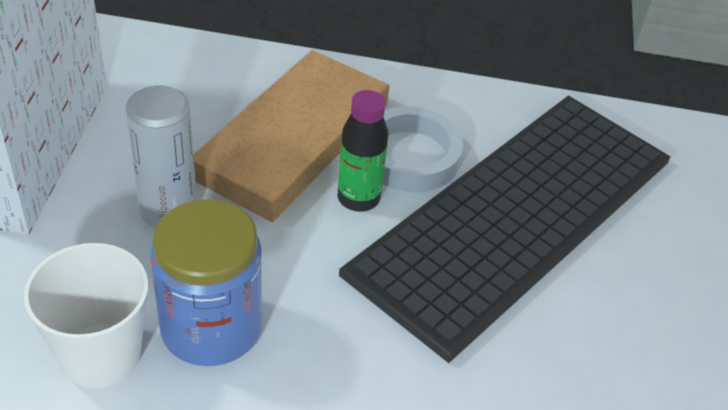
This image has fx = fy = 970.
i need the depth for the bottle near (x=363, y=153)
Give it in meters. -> about 0.873 meters
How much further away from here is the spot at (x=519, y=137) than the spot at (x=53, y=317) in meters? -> about 0.229 meters
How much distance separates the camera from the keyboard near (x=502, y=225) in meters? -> about 0.908 meters
